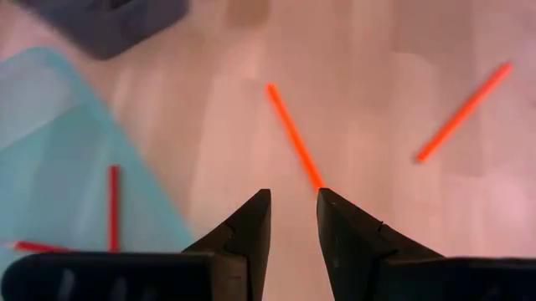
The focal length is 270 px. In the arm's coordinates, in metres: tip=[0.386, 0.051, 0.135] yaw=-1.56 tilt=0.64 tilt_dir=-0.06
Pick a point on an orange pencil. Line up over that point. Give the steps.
Orange pencil: at (503, 71)
Going straight down, the gripper lands at: (274, 219)
Error right in the image: about 0.256 m
Error up in the image: about 0.159 m
Image right, in the arm's axes = (cos(yaw), sin(yaw)) = (cos(-1.56), sin(-1.56)) = (0.011, -1.000)
Image up, in the arm's axes = (-sin(yaw), cos(yaw)) = (1.000, 0.011)
Move = error right * image right + error up * image up = 0.256 * (0.011, -1.000) + 0.159 * (1.000, 0.011) = (0.162, -0.254) m
New position = tip + move = (0.386, 0.051) + (0.162, -0.254) = (0.548, -0.203) m
Distance to move = sqrt(0.162^2 + (-0.254)^2) = 0.301 m
Already lined up (within 0.02 m)? 0.301 >= 0.02, so no
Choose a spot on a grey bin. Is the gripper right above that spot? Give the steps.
Grey bin: at (105, 25)
Going straight down, the gripper lands at: (274, 219)
Error right in the image: about -0.155 m
Error up in the image: about 0.168 m
Image right, in the arm's axes = (cos(yaw), sin(yaw)) = (cos(-1.56), sin(-1.56)) = (0.011, -1.000)
Image up, in the arm's axes = (-sin(yaw), cos(yaw)) = (1.000, 0.011)
Move = error right * image right + error up * image up = -0.155 * (0.011, -1.000) + 0.168 * (1.000, 0.011) = (0.166, 0.157) m
New position = tip + move = (0.386, 0.051) + (0.166, 0.157) = (0.552, 0.208) m
Distance to move = sqrt(0.166^2 + 0.157^2) = 0.228 m
Lined up (within 0.02 m)? 0.228 >= 0.02, so no
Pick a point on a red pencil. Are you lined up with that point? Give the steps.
Red pencil: at (114, 168)
Going straight down, the gripper lands at: (274, 219)
Error right in the image: about -0.149 m
Error up in the image: about 0.046 m
Image right, in the arm's axes = (cos(yaw), sin(yaw)) = (cos(-1.56), sin(-1.56)) = (0.011, -1.000)
Image up, in the arm's axes = (-sin(yaw), cos(yaw)) = (1.000, 0.011)
Move = error right * image right + error up * image up = -0.149 * (0.011, -1.000) + 0.046 * (1.000, 0.011) = (0.044, 0.150) m
New position = tip + move = (0.386, 0.051) + (0.044, 0.150) = (0.430, 0.201) m
Distance to move = sqrt(0.044^2 + 0.150^2) = 0.156 m
Lined up (within 0.02 m)? 0.156 >= 0.02, so no
